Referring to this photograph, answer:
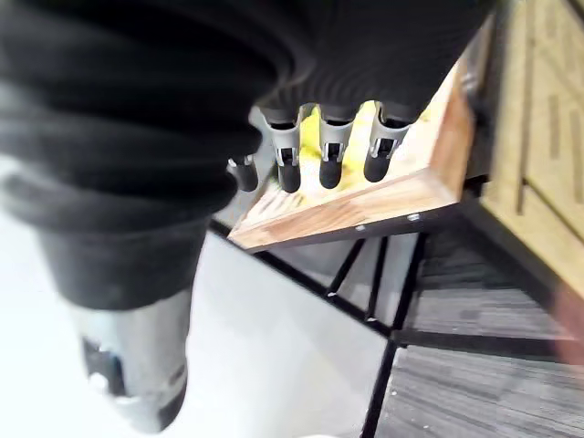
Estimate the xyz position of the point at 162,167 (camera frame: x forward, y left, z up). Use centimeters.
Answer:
(5.3, 2.3, 1.2)

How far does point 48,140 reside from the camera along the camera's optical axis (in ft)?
0.15

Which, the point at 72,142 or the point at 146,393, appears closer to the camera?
the point at 72,142

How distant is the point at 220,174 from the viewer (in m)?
0.06

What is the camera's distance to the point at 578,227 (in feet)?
0.87

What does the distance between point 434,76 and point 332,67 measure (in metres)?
0.03

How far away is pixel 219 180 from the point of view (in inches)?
2.47

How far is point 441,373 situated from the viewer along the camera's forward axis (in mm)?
832

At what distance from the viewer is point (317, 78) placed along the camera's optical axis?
0.239ft

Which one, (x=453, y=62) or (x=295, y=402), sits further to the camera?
(x=295, y=402)

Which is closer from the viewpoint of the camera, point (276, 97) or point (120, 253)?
point (120, 253)

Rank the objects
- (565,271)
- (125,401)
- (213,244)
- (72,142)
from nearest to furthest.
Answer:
(72,142), (125,401), (565,271), (213,244)

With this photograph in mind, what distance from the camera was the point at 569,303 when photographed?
0.844 feet

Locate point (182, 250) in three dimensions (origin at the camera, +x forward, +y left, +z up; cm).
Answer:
(6.3, 2.3, -0.5)

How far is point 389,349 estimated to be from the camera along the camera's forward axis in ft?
3.30

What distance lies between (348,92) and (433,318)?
1073 mm

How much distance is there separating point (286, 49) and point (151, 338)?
0.231 feet

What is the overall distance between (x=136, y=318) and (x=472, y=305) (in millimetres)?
1054

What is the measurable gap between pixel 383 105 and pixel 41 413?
2.874 feet

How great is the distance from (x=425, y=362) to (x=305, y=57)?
1048 millimetres

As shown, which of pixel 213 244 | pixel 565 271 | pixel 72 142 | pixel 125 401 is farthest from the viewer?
pixel 213 244

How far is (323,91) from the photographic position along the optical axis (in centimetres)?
7.9

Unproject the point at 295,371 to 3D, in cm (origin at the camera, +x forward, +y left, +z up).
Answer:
(83.8, -3.1, -43.3)
